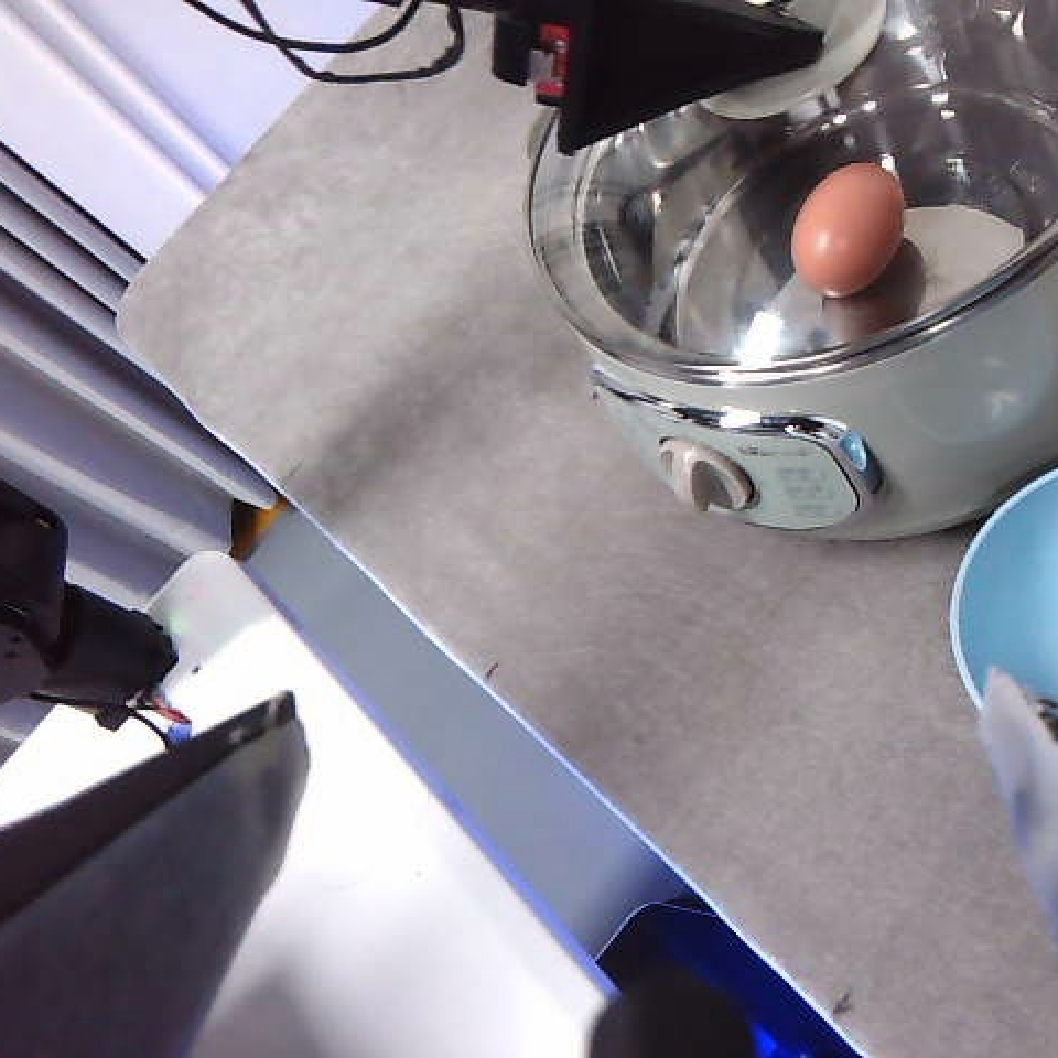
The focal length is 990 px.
I need the width of the egg seen at (847, 232). Answer: 4.3cm
From this vantage point, how far off is the egg seen at (847, 232)? Answer: 39.7cm
